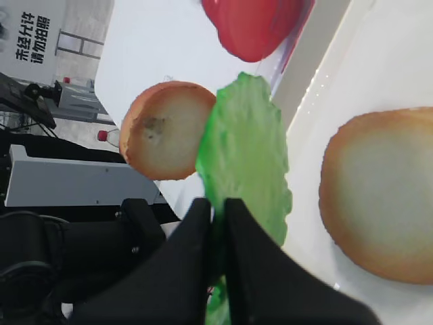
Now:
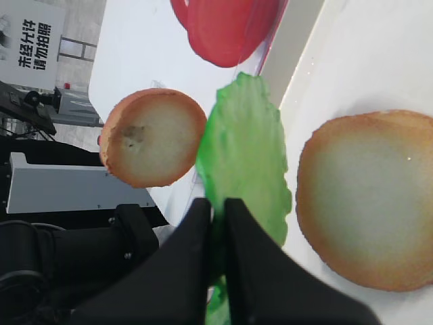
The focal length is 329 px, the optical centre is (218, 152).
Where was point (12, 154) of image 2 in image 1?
[12, 146]
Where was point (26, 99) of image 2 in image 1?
[26, 91]
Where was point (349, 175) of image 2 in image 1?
[376, 170]
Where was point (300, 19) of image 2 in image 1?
[326, 18]
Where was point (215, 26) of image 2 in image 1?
[243, 21]
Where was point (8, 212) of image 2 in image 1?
[6, 205]
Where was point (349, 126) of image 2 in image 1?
[377, 123]
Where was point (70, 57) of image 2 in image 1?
[68, 52]
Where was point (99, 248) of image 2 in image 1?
[107, 240]
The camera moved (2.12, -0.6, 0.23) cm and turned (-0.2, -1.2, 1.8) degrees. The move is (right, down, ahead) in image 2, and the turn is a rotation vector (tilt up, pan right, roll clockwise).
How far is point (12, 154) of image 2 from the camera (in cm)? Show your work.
Same point in image 1: (12, 146)
Lens distortion: small
With the camera's turn undone = (12, 146) rotated by (0.2, 1.2, -1.8) degrees = (21, 151)
Disparity in x = 21 - 12 = 9 px, too small to triangulate
Depth ~ 82.5 cm
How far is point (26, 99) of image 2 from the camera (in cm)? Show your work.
Same point in image 1: (26, 91)
Lens distortion: small
With the camera's turn undone = (26, 91) rotated by (0.2, 1.2, -1.8) degrees = (33, 96)
Disparity in x = 33 - 26 = 7 px, too small to triangulate
Depth ~ 104.5 cm
